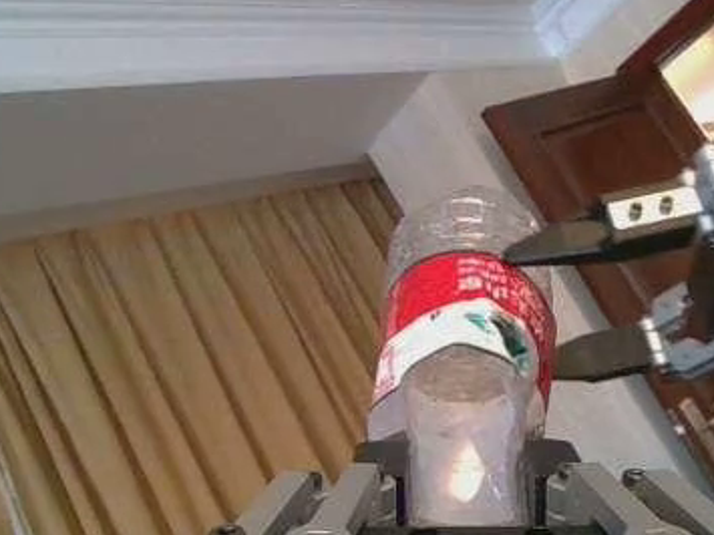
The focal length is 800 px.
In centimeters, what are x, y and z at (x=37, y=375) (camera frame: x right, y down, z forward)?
(-88.8, 30.2, 228.4)

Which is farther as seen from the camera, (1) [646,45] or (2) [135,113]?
(1) [646,45]

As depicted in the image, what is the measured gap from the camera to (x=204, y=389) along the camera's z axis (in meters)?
2.517

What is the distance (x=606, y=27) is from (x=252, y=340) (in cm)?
170.9

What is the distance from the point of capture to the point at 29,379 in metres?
2.265

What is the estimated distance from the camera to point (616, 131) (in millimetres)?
2500

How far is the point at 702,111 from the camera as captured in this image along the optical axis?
2708mm

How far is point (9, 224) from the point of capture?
2.329 metres

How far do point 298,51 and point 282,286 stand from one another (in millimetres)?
930

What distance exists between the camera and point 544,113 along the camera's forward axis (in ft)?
7.957

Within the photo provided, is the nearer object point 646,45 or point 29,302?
point 29,302

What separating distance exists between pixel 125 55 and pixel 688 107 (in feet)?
6.255

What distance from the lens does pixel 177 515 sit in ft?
7.448

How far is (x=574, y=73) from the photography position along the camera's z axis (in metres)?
2.999

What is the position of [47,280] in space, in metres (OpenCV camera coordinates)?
(-0.923, 0.040, 2.454)

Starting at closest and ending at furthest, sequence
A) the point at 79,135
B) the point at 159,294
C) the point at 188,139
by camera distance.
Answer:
the point at 79,135 < the point at 188,139 < the point at 159,294

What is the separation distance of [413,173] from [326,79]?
0.534m

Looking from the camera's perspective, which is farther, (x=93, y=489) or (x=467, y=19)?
(x=467, y=19)

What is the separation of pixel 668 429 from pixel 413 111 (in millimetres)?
1278

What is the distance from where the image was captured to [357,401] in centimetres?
274.1

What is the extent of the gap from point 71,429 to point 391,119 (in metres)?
1.398

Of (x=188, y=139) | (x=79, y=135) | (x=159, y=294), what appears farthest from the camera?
(x=159, y=294)

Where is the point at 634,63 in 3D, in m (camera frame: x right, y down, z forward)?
(0.988, -0.727, 2.746)
